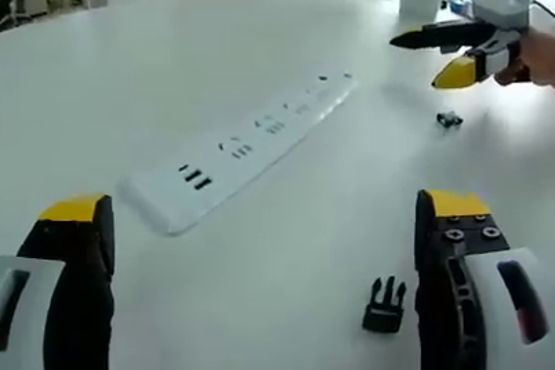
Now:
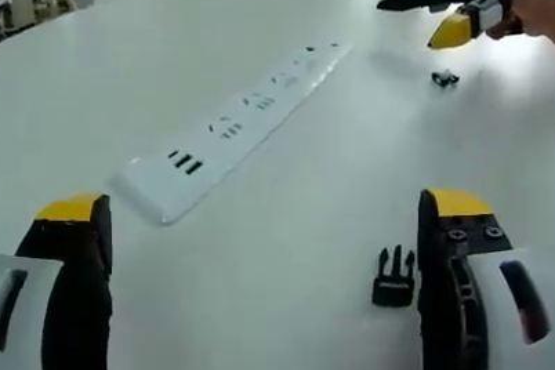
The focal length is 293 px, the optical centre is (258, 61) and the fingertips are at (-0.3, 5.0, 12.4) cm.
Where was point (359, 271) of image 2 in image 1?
[353, 297]
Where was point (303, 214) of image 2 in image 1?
[304, 239]
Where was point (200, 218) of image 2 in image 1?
[206, 233]
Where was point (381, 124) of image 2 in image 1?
[385, 160]
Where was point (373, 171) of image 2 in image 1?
[374, 204]
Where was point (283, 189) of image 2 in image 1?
[288, 213]
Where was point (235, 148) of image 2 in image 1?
[244, 169]
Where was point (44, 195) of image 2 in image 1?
[48, 193]
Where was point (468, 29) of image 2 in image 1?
[474, 72]
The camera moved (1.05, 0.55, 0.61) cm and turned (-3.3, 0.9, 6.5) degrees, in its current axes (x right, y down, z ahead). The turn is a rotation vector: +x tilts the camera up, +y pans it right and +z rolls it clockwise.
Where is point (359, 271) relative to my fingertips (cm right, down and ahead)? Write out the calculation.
Match in image 1: (353, 297)
Lens distortion: too large to triangulate
Depth by eye ≈ 10.7 cm
Right of the camera ≈ 4.9 cm
Down from the camera ≈ 10.0 cm
Offset = (right, down, depth) - fingertips = (4.9, 10.0, 10.7) - (-0.3, 5.0, 12.4) = (5.2, 5.0, -1.7) cm
If I closed now, would that point be between the fingertips? no
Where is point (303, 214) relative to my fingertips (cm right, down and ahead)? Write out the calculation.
Match in image 1: (304, 239)
Lens distortion: too large to triangulate
Depth by eye ≈ 14.3 cm
Right of the camera ≈ 2.5 cm
Down from the camera ≈ 8.3 cm
Offset = (right, down, depth) - fingertips = (2.5, 8.3, 14.3) - (-0.3, 5.0, 12.4) = (2.8, 3.3, 1.9) cm
If I closed now, would that point be between the fingertips? no
